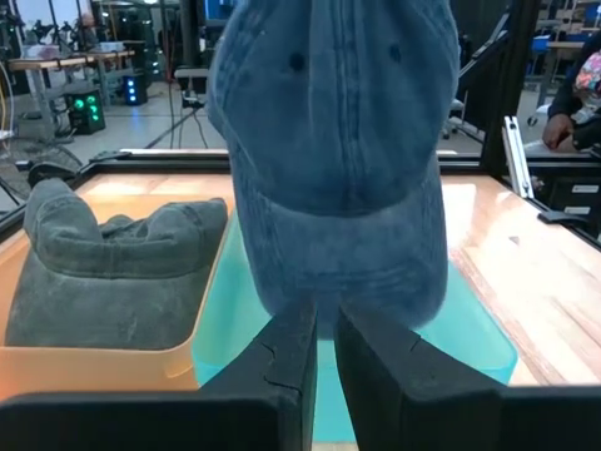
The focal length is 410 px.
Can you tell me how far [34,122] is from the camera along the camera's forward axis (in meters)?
3.79

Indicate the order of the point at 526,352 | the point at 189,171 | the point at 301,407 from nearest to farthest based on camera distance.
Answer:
the point at 301,407 → the point at 526,352 → the point at 189,171

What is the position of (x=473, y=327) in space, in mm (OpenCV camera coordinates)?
(117, 69, 279)

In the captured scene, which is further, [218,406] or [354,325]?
[354,325]

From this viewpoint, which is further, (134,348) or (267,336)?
(134,348)

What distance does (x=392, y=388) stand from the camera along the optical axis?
0.208ft

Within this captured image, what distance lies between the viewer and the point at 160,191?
2.237 feet

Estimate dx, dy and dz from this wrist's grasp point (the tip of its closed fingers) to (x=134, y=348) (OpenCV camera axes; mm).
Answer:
(-122, 66, 168)

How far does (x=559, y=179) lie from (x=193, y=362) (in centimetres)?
80.5

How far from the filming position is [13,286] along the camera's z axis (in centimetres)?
33.9

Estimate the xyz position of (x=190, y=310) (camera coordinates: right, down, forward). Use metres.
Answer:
(-0.087, 0.067, 0.317)

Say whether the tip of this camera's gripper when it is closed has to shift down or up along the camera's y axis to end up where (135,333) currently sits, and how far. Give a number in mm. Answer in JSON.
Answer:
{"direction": "down", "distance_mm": 58}

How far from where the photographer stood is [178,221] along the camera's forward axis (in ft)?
1.13

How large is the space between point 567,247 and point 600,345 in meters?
0.20

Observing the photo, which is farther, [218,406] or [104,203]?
[104,203]

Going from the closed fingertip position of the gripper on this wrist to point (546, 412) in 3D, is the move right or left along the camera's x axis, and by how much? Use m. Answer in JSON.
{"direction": "right", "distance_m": 0.017}

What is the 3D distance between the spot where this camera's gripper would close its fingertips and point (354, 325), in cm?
2.8

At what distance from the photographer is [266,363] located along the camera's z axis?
0.215 feet

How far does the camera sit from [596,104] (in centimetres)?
80.7

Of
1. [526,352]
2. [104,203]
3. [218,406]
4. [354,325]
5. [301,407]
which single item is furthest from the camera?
[104,203]

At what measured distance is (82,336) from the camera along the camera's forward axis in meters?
0.28

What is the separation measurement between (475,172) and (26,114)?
429.5cm

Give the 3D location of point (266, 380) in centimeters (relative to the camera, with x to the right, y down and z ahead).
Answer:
(-0.5, 2.3, 6.0)

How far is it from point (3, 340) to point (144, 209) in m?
0.19

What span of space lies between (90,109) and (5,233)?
404.5cm

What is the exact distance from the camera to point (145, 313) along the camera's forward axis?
0.976 ft

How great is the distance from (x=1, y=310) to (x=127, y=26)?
15.403ft
